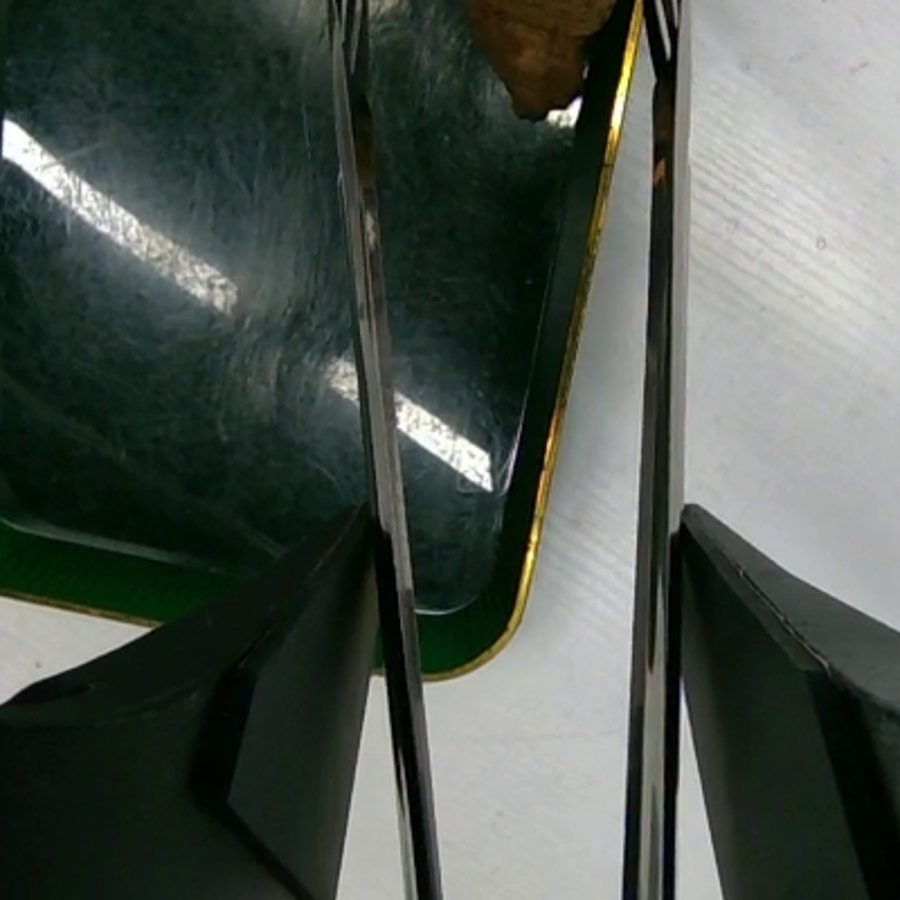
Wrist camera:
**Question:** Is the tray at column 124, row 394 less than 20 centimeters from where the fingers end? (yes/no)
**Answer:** Yes.

